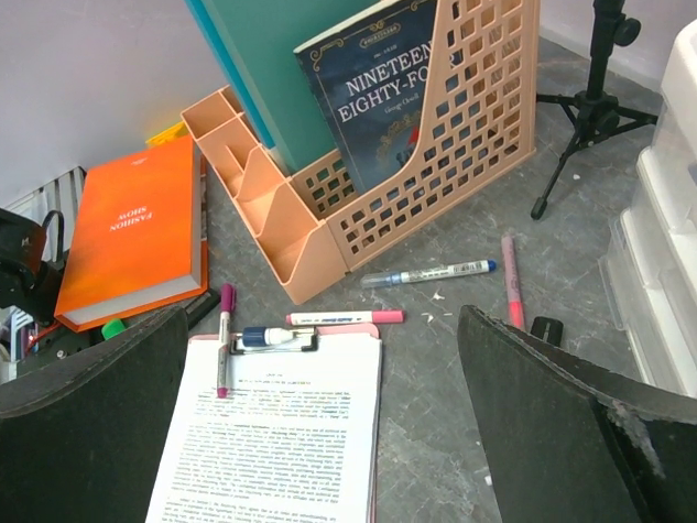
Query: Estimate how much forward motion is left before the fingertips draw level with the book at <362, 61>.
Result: Close to 0.332 m.
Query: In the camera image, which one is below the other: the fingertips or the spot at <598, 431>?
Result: In the camera image, the spot at <598, 431> is below the fingertips.
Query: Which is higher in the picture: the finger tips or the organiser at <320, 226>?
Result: The organiser at <320, 226> is higher in the picture.
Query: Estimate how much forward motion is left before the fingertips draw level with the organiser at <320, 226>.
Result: Close to 0.231 m.
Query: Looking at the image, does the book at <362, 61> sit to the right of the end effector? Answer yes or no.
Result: Yes.
